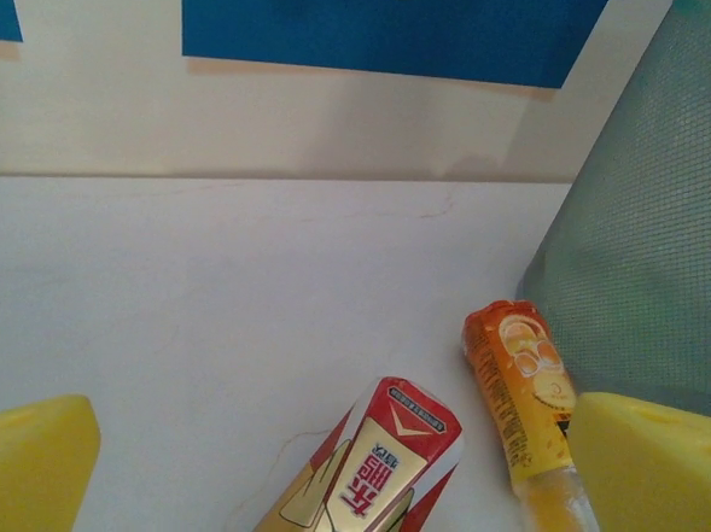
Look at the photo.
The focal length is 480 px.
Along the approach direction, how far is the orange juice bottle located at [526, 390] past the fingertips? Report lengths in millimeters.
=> ~165 mm
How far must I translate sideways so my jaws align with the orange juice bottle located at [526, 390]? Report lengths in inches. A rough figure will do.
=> right: 5 in
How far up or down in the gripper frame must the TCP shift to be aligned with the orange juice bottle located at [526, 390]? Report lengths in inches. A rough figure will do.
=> down: 6 in
